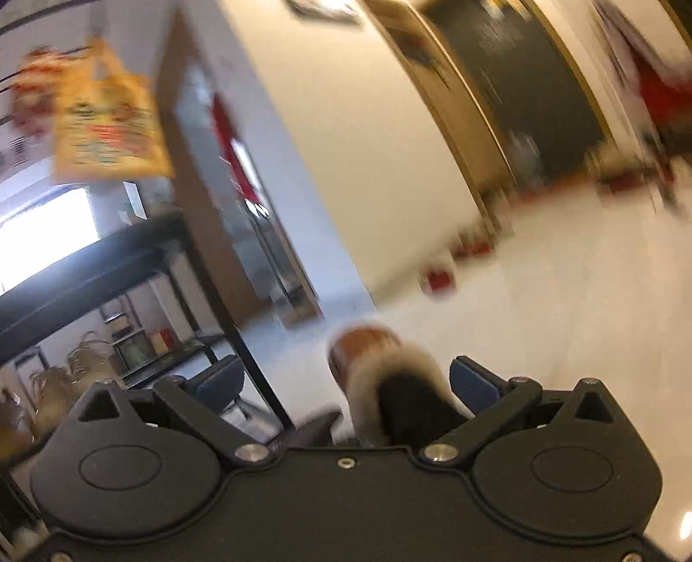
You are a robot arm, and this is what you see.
distance camera to the brown fur-trimmed shoe at 368,350:
18.0in.
distance camera to the spot at 583,390:
2.8in.
distance camera to the rack post at 238,343:
19.8in.
distance camera to the spot at 220,225:
110.9in.
